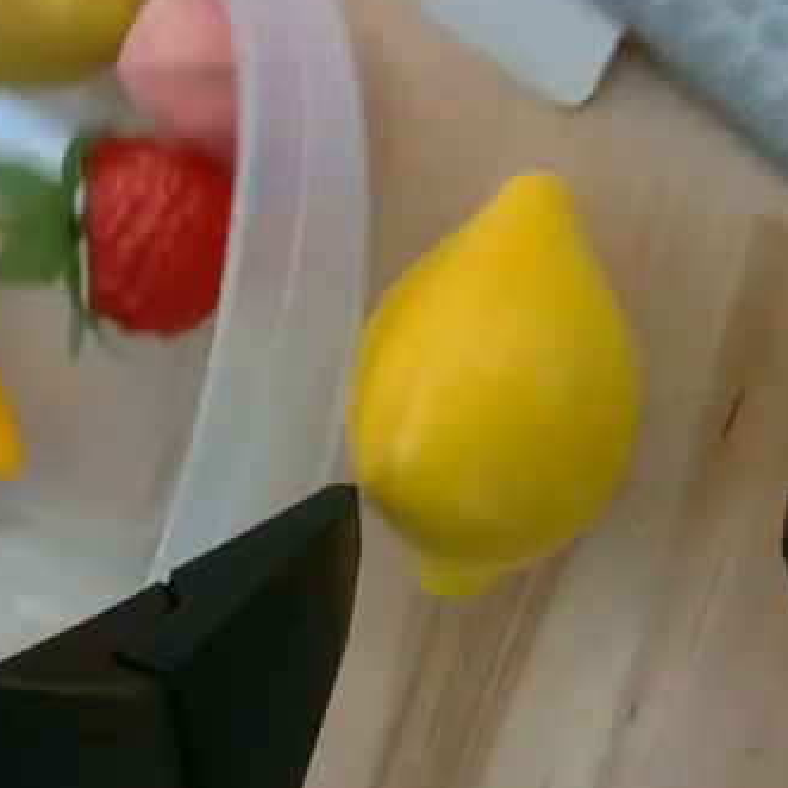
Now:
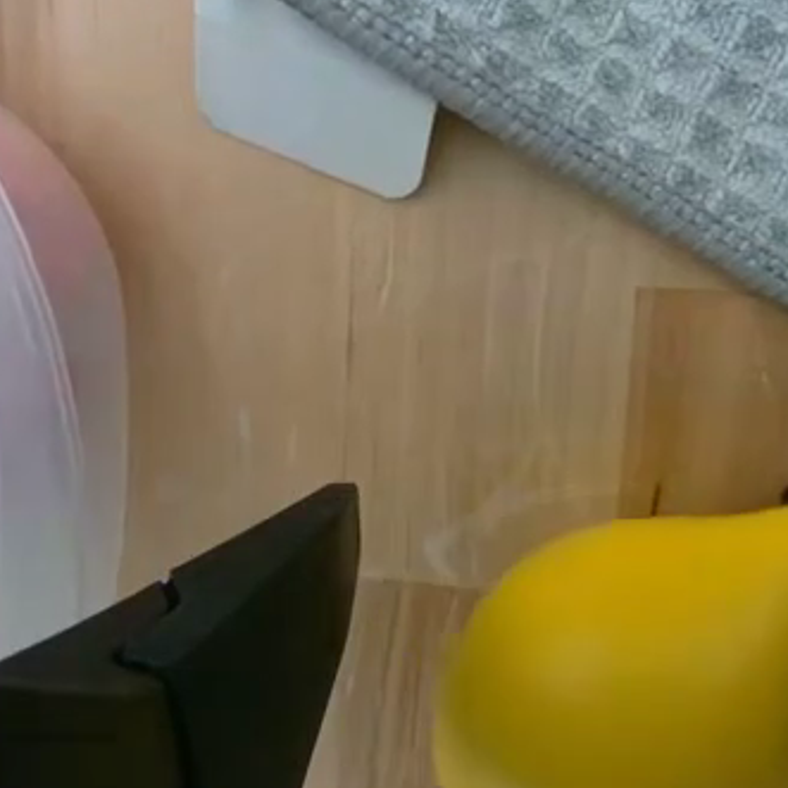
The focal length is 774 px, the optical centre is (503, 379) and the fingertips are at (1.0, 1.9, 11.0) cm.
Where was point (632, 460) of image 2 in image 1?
[723, 365]
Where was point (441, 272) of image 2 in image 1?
[591, 177]
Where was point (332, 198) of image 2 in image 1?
[511, 98]
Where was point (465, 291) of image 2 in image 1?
[612, 201]
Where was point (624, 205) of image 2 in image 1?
[763, 142]
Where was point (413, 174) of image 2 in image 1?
[586, 87]
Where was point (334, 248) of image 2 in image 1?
[506, 145]
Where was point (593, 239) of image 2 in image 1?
[728, 167]
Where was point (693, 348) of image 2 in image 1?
out of view
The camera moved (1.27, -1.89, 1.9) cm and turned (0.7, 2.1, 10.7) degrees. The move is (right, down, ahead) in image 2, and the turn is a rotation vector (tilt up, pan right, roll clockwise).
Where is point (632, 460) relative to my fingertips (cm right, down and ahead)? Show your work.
Match in image 1: (723, 365)
Lens distortion: small
Without the rotation = (723, 365) rotated by (-0.7, -2.1, -10.7) degrees = (687, 337)
Disparity in y = 337 - 460 = -123 px
Pixels from centre = 337 - 379 = -42 px
Depth = (focal length * move down - pixels from centre * move ahead) / disparity = (774 * (-1.89) - (-42) * 1.9) / (-123) = (-1462.86 - (-79.8)) / (-123) = -1383.06 / (-123) = 11.2 cm
Right of the camera = (x - centre x) * depth / focal length = (632 - 503) * 11.2 / 774 = 1.9 cm
Down from the camera = (y - centre y) * depth / focal length = (460 - 379) * 11.2 / 774 = 1.2 cm
Offset = (right, down, depth) - fingertips = (1.9, 1.2, 11.2) - (1.0, 1.9, 11.0) = (0.9, -0.7, 0.2) cm
Between the fingers? yes
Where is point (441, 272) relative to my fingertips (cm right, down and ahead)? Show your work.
Match in image 1: (591, 177)
Lens distortion: small
Without the rotation = (591, 177) rotated by (-0.7, -2.1, -10.7) degrees = (524, 177)
Disparity in y = 177 - 272 = -95 px
Pixels from centre = 177 - 379 = -202 px
Depth = (focal length * move down - pixels from centre * move ahead) / disparity = (774 * (-1.89) - (-202) * 1.9) / (-95) = (-1462.86 - (-383.8)) / (-95) = -1079.06 / (-95) = 11.4 cm
Right of the camera = (x - centre x) * depth / focal length = (441 - 503) * 11.4 / 774 = -0.9 cm
Down from the camera = (y - centre y) * depth / focal length = (272 - 379) * 11.4 / 774 = -1.6 cm
Offset = (right, down, depth) - fingertips = (-0.9, -1.6, 11.4) - (1.0, 1.9, 11.0) = (-1.9, -3.5, 0.4) cm
Between the fingers? no
